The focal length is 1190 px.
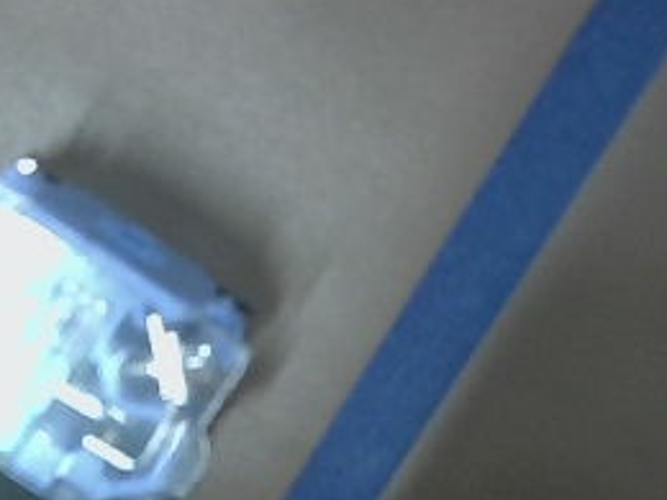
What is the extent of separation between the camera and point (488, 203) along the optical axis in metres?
0.140

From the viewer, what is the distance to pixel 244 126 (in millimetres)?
138

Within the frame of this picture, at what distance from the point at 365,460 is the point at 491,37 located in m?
0.051

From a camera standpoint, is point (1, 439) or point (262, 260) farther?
point (262, 260)

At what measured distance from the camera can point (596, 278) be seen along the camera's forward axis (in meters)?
0.141

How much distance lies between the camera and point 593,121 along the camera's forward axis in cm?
13.9

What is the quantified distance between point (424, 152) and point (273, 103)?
18 millimetres

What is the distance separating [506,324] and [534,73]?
0.094ft

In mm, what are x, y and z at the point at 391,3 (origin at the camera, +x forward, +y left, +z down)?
(136, -6, -27)

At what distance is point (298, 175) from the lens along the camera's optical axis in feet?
0.455

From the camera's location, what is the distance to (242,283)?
14.0 cm

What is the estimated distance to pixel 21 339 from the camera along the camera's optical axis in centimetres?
11.2

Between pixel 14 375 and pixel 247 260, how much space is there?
3.6 cm

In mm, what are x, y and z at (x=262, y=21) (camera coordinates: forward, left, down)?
(136, 8, -25)

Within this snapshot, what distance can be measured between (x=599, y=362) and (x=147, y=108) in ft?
0.199

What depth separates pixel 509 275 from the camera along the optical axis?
0.141 meters

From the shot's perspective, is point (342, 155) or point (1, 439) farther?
point (342, 155)

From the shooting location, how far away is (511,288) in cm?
14.1

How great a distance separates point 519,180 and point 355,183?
0.019 metres

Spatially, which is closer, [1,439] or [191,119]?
[1,439]

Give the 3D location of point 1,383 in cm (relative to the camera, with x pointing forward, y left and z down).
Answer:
(11.2, 3.2, 1.3)
